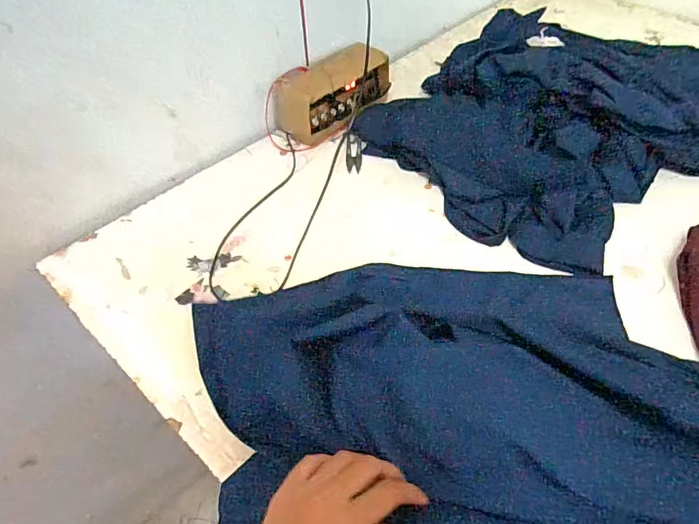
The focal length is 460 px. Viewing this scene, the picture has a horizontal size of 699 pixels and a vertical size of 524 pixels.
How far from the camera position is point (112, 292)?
0.529 meters

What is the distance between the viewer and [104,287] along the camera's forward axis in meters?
0.533

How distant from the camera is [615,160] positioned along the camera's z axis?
594 mm

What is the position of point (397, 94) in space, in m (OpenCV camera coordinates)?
(0.080, -0.278, 0.765)

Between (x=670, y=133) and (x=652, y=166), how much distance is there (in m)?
0.062

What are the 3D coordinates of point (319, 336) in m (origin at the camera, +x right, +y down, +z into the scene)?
(-0.027, 0.069, 0.429)

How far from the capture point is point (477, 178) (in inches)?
23.89

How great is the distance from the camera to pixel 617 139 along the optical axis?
60.2cm

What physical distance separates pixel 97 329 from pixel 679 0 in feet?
5.425

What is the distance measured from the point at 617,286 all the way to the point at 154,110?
1.919 ft

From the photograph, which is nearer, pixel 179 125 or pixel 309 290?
pixel 309 290

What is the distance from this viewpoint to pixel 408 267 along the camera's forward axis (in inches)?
21.39

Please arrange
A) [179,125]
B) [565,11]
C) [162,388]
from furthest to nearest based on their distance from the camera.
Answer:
1. [565,11]
2. [179,125]
3. [162,388]

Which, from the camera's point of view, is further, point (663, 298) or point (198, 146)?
point (198, 146)

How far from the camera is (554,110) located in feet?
2.031

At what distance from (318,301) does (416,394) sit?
0.135 meters

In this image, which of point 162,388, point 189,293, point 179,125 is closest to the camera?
point 162,388

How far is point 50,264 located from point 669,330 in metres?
0.689

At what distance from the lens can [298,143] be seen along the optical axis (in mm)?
696

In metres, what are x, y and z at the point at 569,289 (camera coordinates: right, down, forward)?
(0.242, 0.031, 0.495)

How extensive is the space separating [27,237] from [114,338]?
0.160 m

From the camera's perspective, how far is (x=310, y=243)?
1.879 ft

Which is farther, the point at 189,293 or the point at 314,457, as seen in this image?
the point at 189,293
